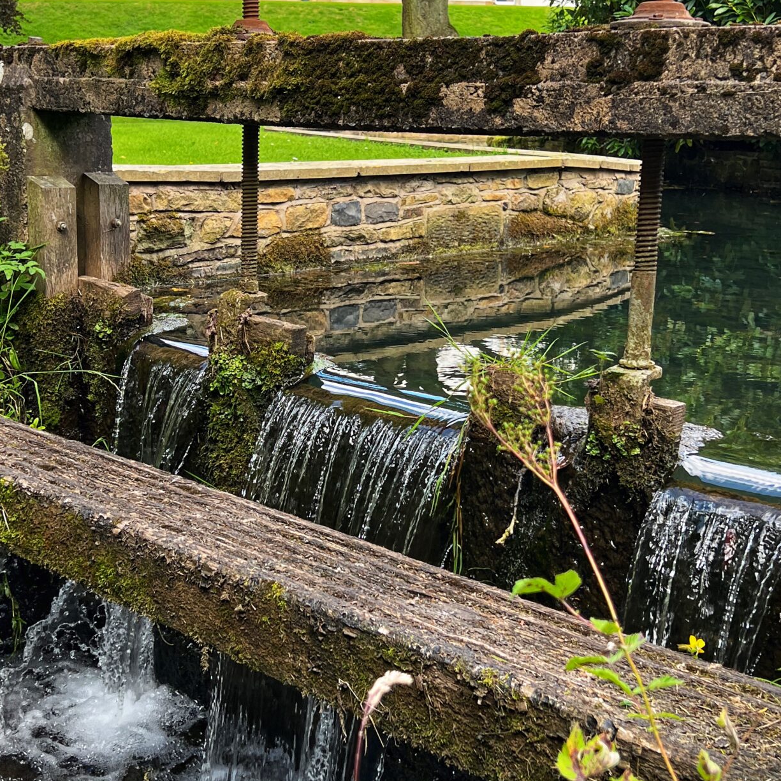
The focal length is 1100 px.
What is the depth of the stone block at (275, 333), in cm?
468.0
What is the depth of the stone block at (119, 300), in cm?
529.7
